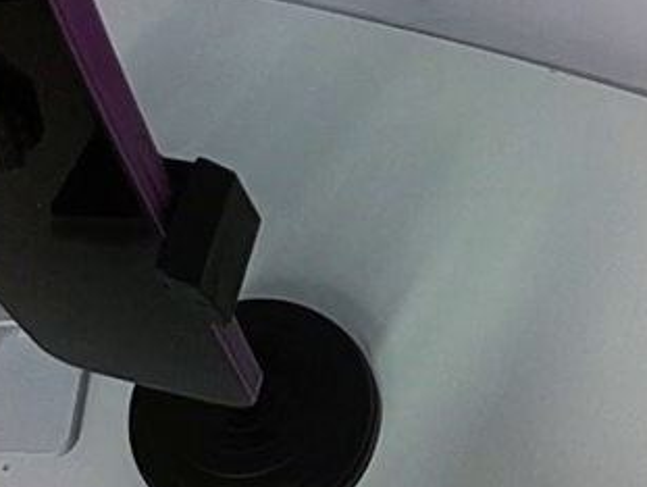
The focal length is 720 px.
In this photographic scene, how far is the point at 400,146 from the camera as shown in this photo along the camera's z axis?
40.9 centimetres

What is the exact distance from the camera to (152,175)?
115 millimetres

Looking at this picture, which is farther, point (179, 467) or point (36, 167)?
point (179, 467)

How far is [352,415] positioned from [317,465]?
0.026 meters

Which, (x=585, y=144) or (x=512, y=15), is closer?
(x=585, y=144)

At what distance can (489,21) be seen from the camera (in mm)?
469

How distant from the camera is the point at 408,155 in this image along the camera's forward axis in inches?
15.95

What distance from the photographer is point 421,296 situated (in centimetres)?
34.3

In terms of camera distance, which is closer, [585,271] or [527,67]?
[585,271]

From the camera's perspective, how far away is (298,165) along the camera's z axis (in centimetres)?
41.0

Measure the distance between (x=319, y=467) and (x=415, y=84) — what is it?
257 mm

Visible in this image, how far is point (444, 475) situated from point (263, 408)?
8.2 cm

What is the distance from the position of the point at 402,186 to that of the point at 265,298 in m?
0.104

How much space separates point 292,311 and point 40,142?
0.229 m

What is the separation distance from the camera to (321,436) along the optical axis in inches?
11.42

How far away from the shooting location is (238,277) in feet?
0.443

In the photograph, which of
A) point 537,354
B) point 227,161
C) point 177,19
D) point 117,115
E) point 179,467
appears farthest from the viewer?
point 177,19

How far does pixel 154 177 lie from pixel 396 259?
0.252m

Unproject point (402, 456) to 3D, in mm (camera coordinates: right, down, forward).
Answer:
(33, 91, 294)

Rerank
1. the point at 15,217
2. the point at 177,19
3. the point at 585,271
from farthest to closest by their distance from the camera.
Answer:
the point at 177,19, the point at 585,271, the point at 15,217

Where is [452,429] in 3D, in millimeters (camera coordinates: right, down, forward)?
(55, 80, 298)

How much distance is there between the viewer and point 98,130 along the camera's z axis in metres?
0.101

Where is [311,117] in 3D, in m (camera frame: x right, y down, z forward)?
(-0.008, -0.077, 0.435)
